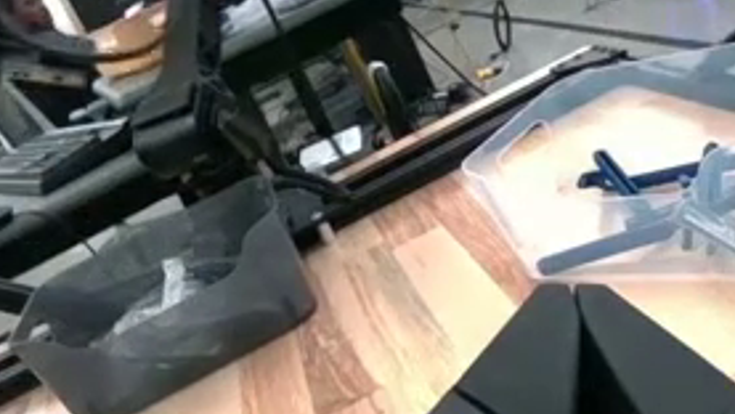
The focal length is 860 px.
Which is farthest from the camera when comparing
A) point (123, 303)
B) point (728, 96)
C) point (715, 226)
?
point (123, 303)

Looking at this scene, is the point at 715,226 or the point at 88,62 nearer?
the point at 715,226

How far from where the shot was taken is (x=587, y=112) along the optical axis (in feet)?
2.40

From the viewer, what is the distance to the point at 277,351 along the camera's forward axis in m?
0.61

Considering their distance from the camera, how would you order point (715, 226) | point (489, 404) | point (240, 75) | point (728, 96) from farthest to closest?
point (240, 75)
point (728, 96)
point (715, 226)
point (489, 404)

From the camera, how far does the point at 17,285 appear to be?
748 mm

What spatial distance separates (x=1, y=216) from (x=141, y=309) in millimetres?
580

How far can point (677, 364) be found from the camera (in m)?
0.08

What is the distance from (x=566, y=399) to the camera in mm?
73

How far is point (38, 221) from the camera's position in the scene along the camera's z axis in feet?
3.80

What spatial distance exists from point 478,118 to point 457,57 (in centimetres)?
275.5

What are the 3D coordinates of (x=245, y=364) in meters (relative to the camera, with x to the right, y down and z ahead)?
(-0.081, 0.108, 0.615)

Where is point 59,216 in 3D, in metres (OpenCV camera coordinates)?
(-0.385, 0.010, 1.165)

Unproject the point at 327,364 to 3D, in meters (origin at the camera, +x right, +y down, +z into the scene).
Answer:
(-0.023, 0.099, 0.557)

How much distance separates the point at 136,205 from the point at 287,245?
2.033ft

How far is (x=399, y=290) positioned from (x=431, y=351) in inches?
3.99

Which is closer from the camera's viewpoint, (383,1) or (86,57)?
(86,57)

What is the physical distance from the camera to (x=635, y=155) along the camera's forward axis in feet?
1.99

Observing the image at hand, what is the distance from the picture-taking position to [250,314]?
2.036ft

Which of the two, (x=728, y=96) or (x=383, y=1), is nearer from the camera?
(x=728, y=96)

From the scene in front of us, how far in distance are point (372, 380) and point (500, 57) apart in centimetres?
293.7

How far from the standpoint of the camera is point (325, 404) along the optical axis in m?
0.51

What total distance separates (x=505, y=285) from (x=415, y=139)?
1.033ft
